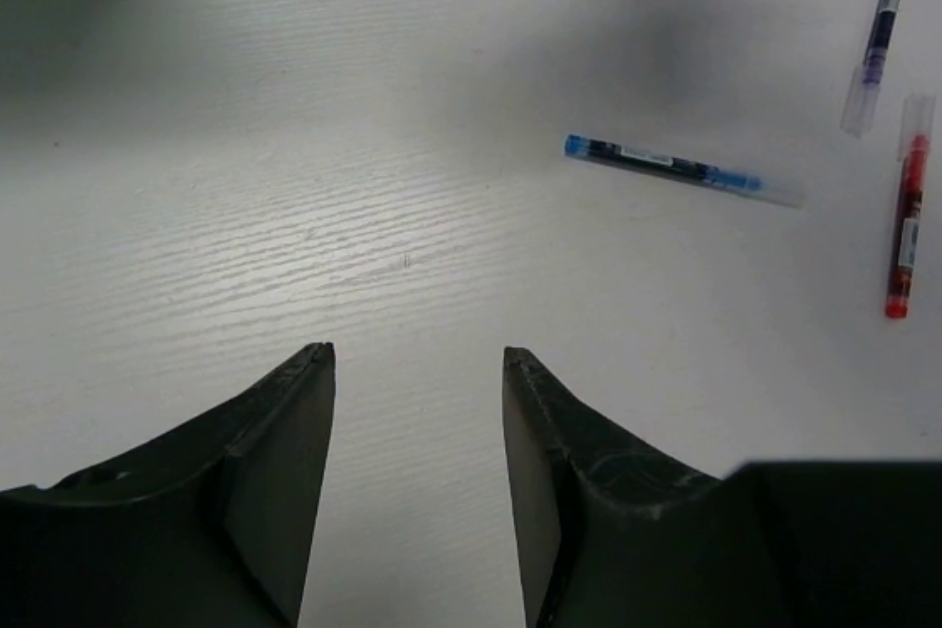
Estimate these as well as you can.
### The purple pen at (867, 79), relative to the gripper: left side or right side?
right

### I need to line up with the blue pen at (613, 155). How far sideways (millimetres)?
right: 97 millimetres

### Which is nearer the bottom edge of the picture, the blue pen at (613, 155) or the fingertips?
the fingertips

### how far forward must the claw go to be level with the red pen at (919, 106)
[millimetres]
261 millimetres

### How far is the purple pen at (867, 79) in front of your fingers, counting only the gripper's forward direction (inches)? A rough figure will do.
11 inches

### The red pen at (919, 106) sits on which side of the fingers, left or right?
right

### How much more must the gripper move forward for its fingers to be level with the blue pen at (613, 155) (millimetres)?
195 millimetres

